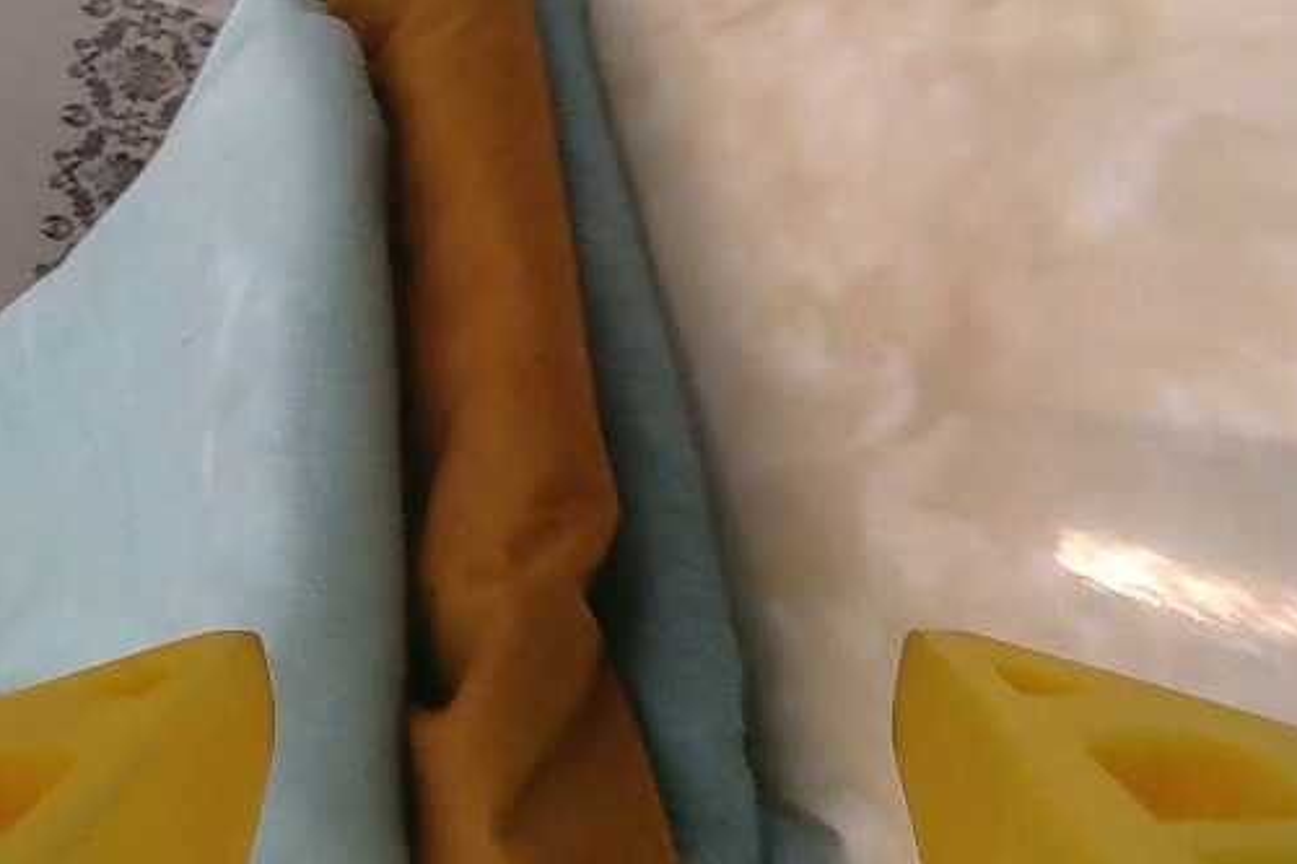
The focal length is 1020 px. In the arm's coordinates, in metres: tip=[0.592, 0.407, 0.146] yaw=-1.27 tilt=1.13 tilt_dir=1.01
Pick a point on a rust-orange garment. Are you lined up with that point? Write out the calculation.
Rust-orange garment: pixel (499, 468)
Spot straight below the gripper: (1202, 650)
Offset right in the image ≈ -0.106 m
Offset up in the image ≈ 0.036 m
Image right, in the arm's axes = (cos(yaw), sin(yaw)) = (cos(-1.27), sin(-1.27)) = (0.296, -0.955)
Image up, in the arm's axes = (-sin(yaw), cos(yaw)) = (0.955, 0.296)
Move = offset right × image right + offset up × image up = -0.106 × (0.296, -0.955) + 0.036 × (0.955, 0.296) = (0.003, 0.112) m
Target = tip + move = (0.592, 0.407) + (0.003, 0.112) = (0.595, 0.519) m
Distance to move = √(0.003² + 0.112²) = 0.112 m
Lined up (within 0.02 m)? 0.112 ≥ 0.02, so no
